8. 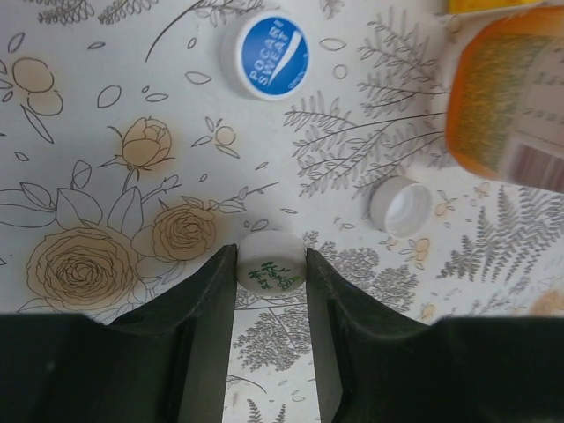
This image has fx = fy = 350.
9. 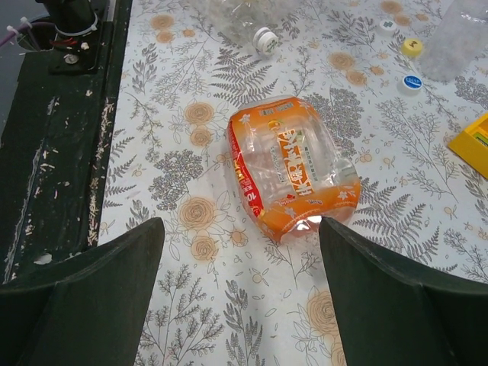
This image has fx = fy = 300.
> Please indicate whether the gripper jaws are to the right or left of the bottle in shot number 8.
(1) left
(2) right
1
